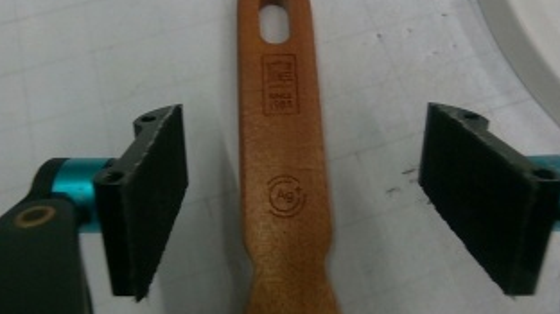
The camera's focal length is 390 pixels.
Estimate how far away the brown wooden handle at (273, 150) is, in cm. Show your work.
True size ≈ 2.4 cm
Endpoints: (239, 151), (323, 150)
Size in the image = √((323 - 239)² + (151 - 150)²) = 84 px
Depth = focal length × true size / size in the image = 390 × 2.4 / 84 = 11.1 cm
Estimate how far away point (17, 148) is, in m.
0.120
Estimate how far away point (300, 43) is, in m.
0.124
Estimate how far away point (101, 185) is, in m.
0.063
